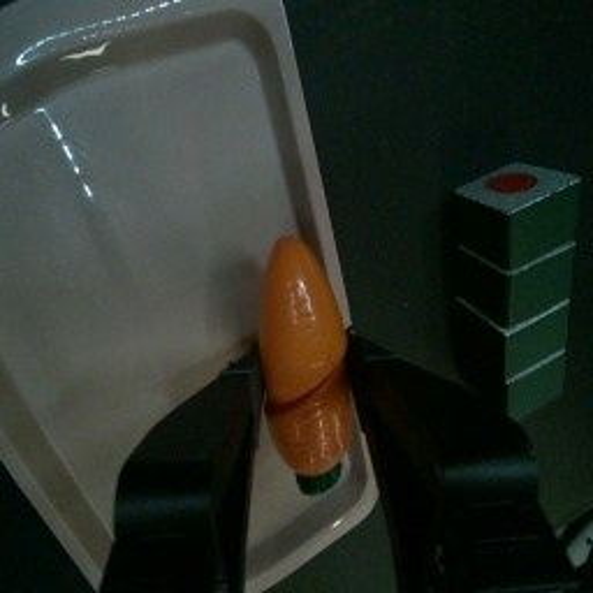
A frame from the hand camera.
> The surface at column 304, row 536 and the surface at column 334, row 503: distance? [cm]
2.1 cm
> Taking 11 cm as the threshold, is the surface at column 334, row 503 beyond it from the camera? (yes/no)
Yes
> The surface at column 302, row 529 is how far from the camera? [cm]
20.0 cm
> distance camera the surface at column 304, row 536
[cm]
20.0 cm
